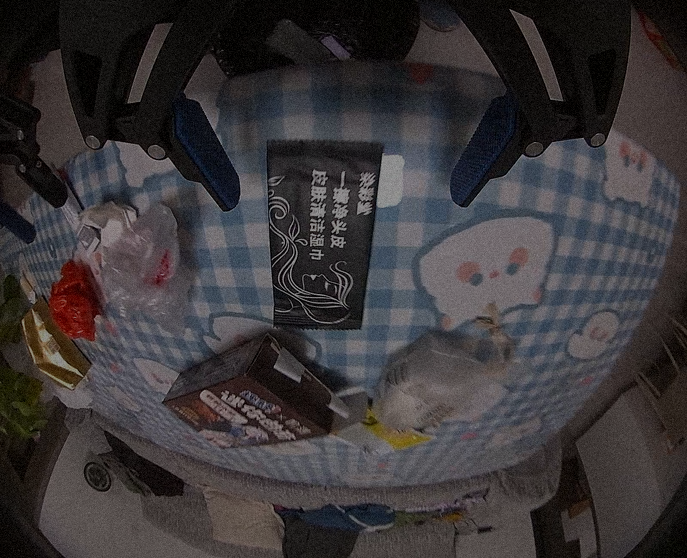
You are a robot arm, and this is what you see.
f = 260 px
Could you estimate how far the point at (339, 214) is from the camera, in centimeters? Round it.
14 cm.
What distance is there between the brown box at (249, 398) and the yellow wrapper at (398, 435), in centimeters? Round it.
17 cm.
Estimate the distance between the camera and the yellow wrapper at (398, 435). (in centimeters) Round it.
24 cm.
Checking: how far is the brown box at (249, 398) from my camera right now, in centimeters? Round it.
16 cm.
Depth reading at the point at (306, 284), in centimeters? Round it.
16 cm.
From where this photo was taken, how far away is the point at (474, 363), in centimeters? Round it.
16 cm.
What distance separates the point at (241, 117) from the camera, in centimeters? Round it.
11 cm.
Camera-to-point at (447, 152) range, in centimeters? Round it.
12 cm.
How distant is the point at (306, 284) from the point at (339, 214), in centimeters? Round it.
5 cm.
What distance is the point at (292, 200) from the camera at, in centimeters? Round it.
14 cm.
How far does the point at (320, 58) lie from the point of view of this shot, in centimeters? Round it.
10 cm.
